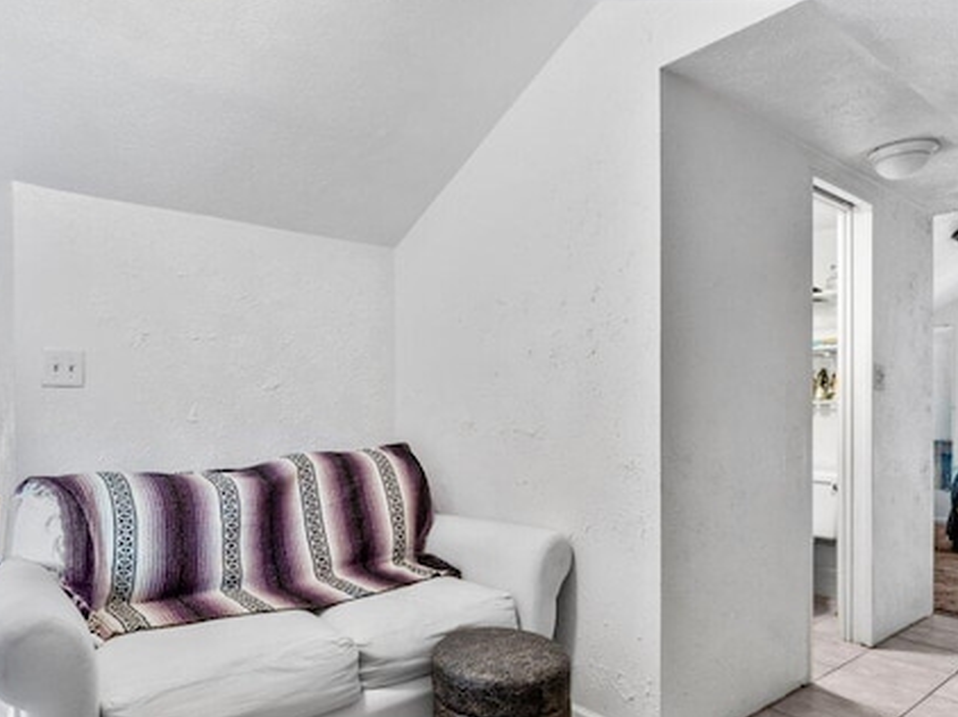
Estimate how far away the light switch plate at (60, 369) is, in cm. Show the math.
Opposite edges: (41, 369), (85, 370)
True size ≈ 14.1 cm
Apparent size = sqrt((85 - 41)^2 + (370 - 369)^2) = 44 px
Focal length ≈ 670 px
Distance = focal length * true size / apparent size = 670 * 14.1 / 44 = 214.7 cm
